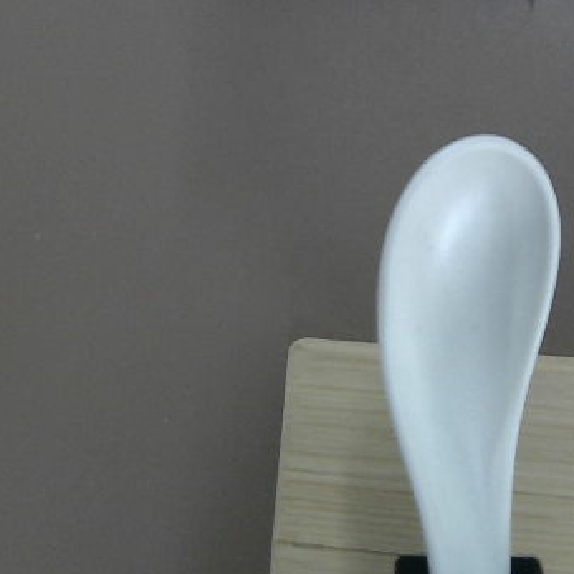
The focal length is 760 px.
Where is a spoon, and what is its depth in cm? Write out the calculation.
Position in the image: (468, 273)
Opposite edges: (425, 544), (489, 136)
Apparent size = √((489 - 425)² + (544 - 136)²) = 413 px
Actual size ≈ 7.8 cm
Depth = focal length × actual size / apparent size = 760 × 7.8 / 413 = 14.4 cm
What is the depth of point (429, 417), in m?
0.143
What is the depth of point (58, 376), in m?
0.304
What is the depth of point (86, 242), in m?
0.309
